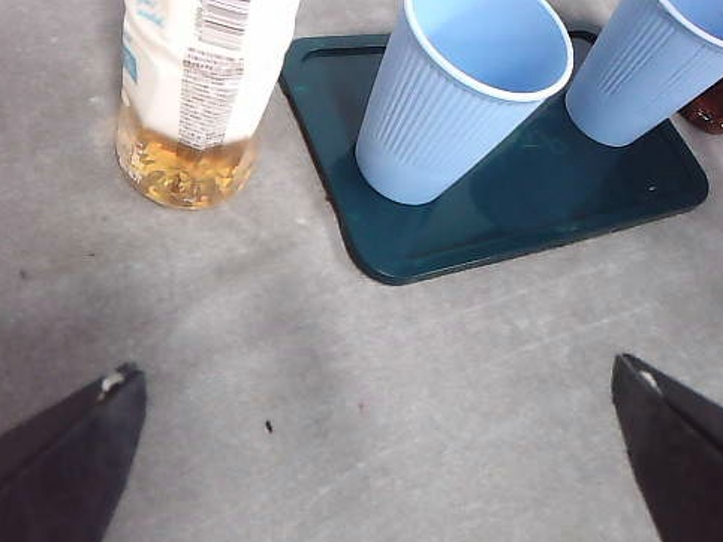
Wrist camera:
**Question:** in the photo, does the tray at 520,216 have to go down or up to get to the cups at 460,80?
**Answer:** up

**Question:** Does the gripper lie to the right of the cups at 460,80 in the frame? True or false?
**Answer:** false

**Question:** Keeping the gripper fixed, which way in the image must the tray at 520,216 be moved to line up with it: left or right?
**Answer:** left

